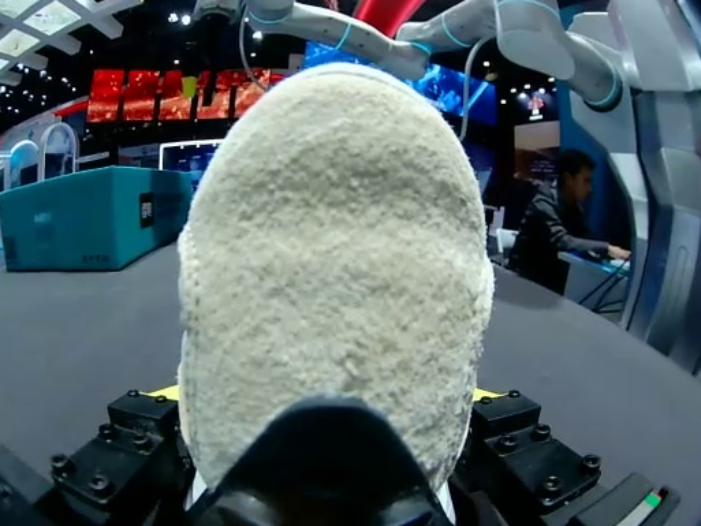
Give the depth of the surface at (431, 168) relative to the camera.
5.3 cm
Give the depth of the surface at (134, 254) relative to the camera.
34.0 cm
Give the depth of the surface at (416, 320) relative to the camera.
4.9 cm
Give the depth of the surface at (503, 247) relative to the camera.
156.0 cm
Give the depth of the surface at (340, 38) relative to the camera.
54.1 cm
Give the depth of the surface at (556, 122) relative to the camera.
264.2 cm
